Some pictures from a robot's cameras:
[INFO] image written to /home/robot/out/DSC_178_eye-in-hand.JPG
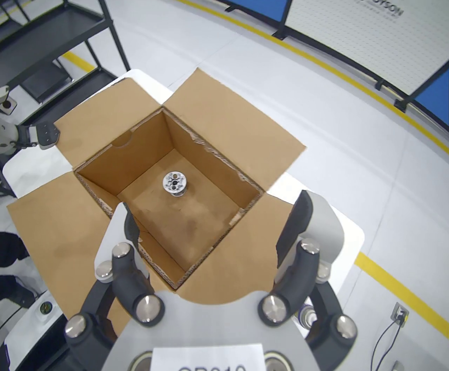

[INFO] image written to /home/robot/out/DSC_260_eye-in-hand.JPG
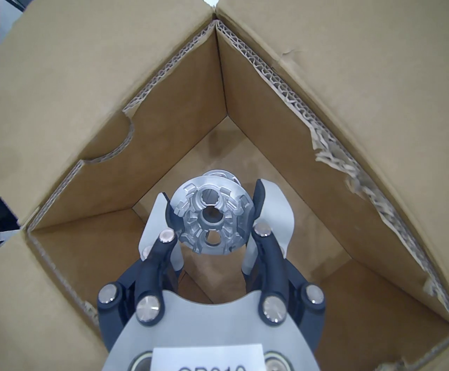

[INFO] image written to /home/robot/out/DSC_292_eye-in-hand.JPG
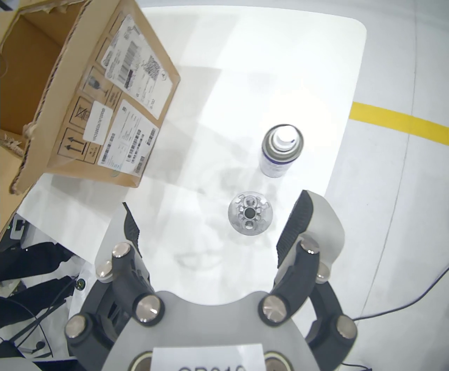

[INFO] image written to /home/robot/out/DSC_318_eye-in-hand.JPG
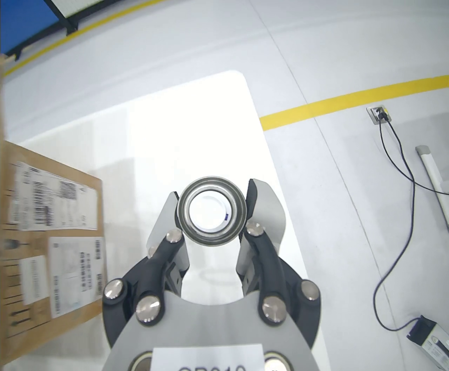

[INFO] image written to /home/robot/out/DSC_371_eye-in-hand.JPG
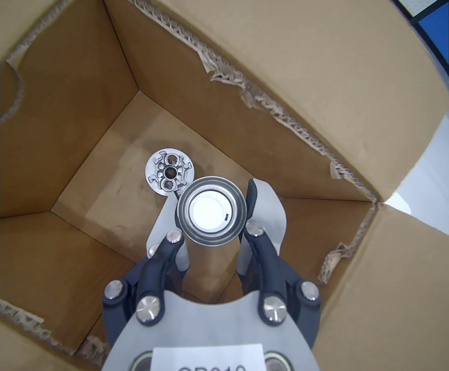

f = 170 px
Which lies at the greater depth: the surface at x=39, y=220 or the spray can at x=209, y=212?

Out of the surface at x=39, y=220 and the spray can at x=209, y=212, the one further from the camera is the surface at x=39, y=220.

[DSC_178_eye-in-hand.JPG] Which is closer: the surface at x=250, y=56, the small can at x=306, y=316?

Between the surface at x=250, y=56 and the small can at x=306, y=316, the lens is nearest to the small can at x=306, y=316.

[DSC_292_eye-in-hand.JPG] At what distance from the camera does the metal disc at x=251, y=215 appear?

Measured from the camera, the metal disc at x=251, y=215 is 0.24 m away.

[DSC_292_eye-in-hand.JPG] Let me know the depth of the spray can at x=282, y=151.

The estimated depth of the spray can at x=282, y=151 from the camera is 0.18 m.

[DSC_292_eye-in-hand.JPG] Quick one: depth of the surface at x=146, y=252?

Looking through the camera, the surface at x=146, y=252 is about 0.32 m away.

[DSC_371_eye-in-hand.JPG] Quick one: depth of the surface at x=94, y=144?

The depth of the surface at x=94, y=144 is 0.23 m.

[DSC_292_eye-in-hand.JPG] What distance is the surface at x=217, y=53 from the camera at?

The distance between the lens and the surface at x=217, y=53 is 0.31 m.

